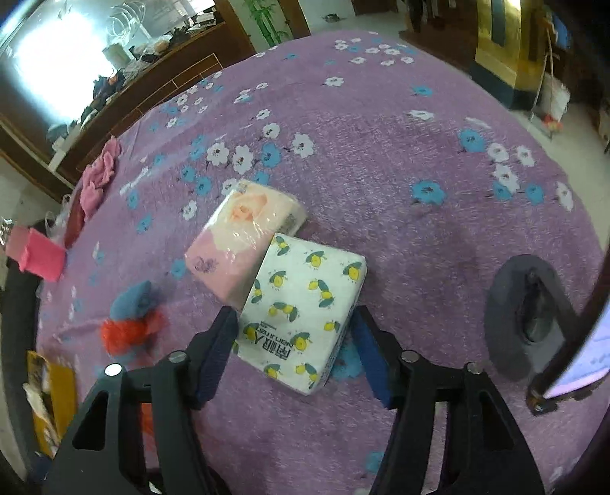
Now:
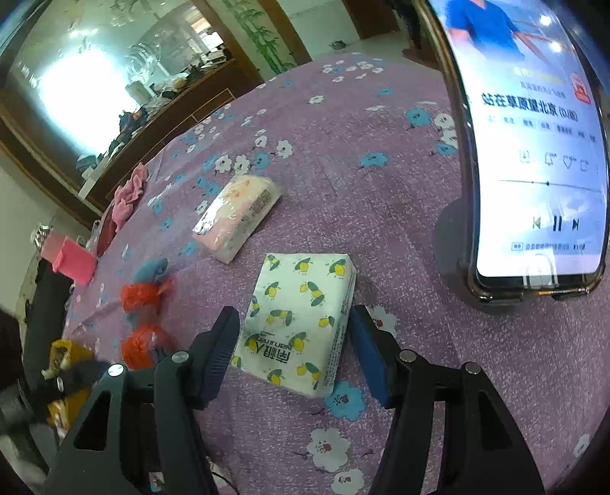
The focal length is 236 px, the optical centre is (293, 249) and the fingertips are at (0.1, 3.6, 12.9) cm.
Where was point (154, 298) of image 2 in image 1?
[142, 338]
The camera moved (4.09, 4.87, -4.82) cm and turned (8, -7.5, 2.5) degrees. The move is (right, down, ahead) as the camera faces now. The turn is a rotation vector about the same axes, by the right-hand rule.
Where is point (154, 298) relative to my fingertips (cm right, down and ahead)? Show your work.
In image 1: (142, 338)
Lens distortion: too large to triangulate
Depth ≈ 20.2 cm
Right of the camera ≈ -13.9 cm
Down from the camera ≈ 4.9 cm
From the fingertips = (right, down, depth) − fingertips = (-13.9, 4.9, 20.2) − (0.1, 3.6, 12.9) = (-14.0, 1.3, 7.3) cm
Between the fingers? no
